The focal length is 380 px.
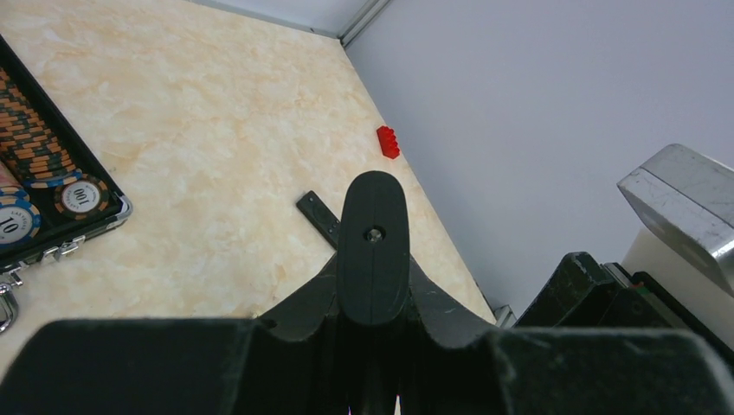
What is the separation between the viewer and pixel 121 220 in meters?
0.320

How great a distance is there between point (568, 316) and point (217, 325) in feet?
0.557

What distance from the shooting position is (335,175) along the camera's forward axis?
0.611 metres

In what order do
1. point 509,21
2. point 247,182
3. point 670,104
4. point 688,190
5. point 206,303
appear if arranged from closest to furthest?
1. point 688,190
2. point 206,303
3. point 247,182
4. point 670,104
5. point 509,21

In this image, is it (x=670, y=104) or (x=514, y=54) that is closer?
(x=670, y=104)

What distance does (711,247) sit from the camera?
0.110 metres

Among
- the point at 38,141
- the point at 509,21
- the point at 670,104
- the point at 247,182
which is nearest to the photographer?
the point at 38,141

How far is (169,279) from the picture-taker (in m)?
0.358

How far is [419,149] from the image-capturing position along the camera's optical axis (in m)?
0.857

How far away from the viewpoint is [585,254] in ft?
0.552

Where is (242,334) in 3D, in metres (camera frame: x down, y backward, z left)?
(0.013, -0.037, 0.013)

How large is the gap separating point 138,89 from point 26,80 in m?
0.119

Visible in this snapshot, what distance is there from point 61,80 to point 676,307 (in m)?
0.516

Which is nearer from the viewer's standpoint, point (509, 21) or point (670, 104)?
point (670, 104)

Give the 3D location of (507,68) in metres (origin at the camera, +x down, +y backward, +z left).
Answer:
(-0.268, -0.718, -0.260)

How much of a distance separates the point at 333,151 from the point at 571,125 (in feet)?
1.428

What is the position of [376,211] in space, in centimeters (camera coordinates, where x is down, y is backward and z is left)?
(0.1, -9.2, -0.1)

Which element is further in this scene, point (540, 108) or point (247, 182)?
point (540, 108)

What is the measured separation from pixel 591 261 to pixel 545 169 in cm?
61.0

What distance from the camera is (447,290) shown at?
691mm

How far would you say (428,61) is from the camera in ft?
2.633

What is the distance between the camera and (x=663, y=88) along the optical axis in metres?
0.596

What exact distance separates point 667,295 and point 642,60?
24.26 inches
